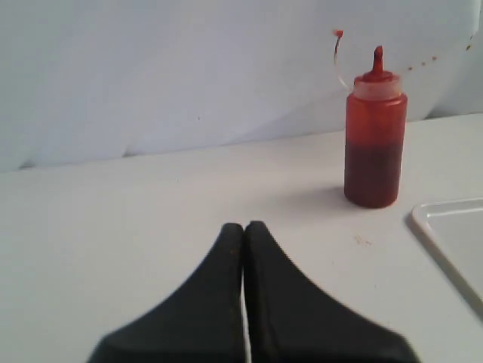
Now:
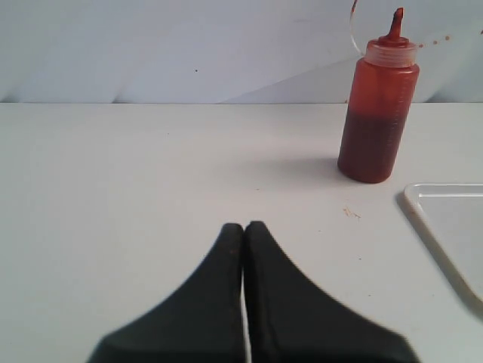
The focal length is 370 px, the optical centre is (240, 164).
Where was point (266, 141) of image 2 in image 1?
[273, 178]
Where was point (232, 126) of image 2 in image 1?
[239, 166]
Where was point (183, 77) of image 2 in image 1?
[188, 125]
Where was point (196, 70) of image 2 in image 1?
[199, 118]
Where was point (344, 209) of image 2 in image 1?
[355, 238]
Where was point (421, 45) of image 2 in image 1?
[410, 68]
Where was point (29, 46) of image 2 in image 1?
[43, 116]
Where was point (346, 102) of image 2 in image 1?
[344, 131]
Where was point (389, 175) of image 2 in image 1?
[395, 199]
